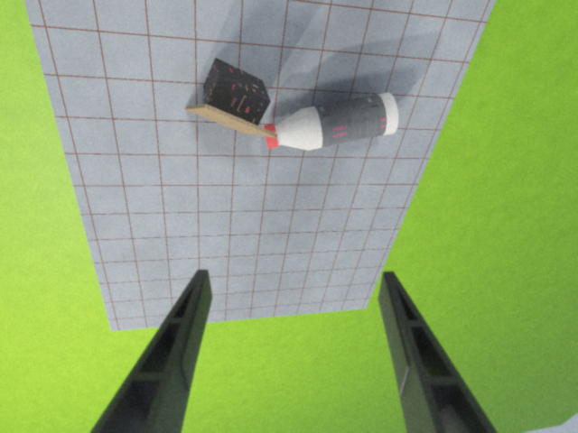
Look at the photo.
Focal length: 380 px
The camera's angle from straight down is 42°.
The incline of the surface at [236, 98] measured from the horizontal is 0°.
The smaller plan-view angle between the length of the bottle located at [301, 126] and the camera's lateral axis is 6°.
